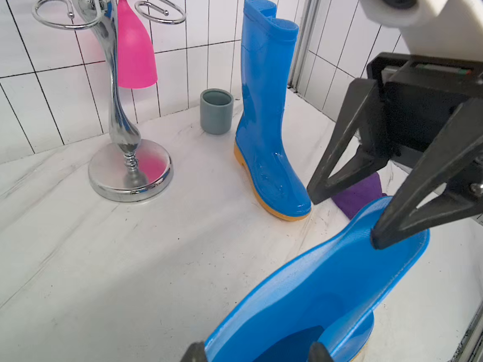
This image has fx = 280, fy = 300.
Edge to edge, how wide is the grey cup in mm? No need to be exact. 71 millimetres
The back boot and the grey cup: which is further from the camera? The grey cup
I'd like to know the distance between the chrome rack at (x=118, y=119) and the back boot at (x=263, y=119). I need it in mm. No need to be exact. 234 millimetres
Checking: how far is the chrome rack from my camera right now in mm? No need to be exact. 428 millimetres
